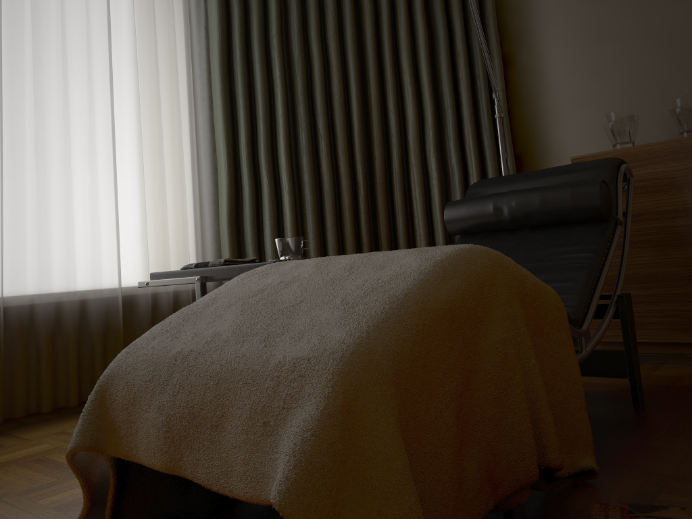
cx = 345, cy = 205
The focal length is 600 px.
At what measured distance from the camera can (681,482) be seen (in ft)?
3.97

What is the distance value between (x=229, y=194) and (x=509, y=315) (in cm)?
201

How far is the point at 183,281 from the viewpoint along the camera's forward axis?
6.07 feet

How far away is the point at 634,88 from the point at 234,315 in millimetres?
2549

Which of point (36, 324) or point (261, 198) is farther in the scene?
point (261, 198)

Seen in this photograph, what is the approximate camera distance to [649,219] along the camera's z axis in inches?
96.7

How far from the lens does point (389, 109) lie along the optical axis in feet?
10.1

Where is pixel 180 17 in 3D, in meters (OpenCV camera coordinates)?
(-0.83, -0.94, 2.98)

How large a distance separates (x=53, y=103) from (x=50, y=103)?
17 millimetres

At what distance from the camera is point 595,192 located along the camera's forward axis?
1.86 metres

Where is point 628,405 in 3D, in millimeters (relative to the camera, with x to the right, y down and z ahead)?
(861, 610, 1820)

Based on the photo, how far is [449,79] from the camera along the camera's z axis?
309 centimetres

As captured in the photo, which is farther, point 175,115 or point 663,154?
point 175,115

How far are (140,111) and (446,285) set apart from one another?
2.11m

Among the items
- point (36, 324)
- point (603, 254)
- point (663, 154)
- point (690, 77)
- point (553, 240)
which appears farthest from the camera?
point (690, 77)

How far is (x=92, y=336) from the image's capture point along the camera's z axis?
2.40m

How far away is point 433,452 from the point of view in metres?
0.89

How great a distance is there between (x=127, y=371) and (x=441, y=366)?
0.57m

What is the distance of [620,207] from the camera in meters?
1.97

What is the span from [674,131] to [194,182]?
2.30 m

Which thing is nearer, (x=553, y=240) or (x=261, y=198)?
(x=553, y=240)

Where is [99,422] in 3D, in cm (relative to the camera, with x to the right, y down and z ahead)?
(-44, 39, 107)

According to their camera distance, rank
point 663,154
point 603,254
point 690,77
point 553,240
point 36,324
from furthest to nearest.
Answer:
point 690,77 > point 663,154 > point 36,324 > point 553,240 > point 603,254
